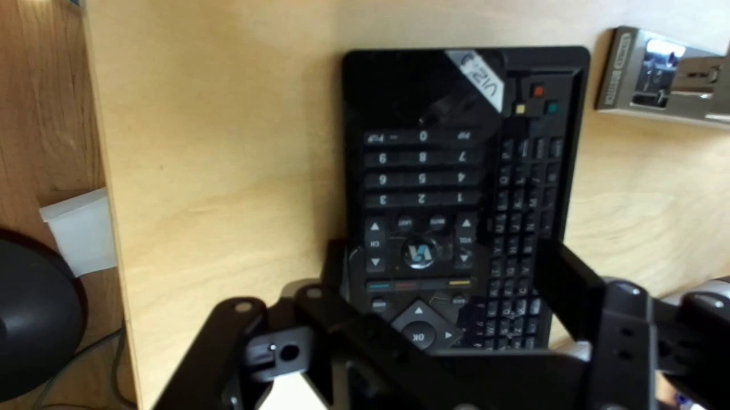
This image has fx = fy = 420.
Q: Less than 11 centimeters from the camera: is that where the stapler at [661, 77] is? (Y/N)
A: N
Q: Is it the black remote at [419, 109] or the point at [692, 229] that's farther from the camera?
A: the point at [692, 229]
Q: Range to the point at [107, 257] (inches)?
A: 31.8 inches
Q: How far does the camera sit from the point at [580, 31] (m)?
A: 0.183 meters
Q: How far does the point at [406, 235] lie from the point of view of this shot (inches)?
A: 5.9 inches
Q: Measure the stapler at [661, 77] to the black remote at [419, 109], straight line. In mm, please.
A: 139 millimeters
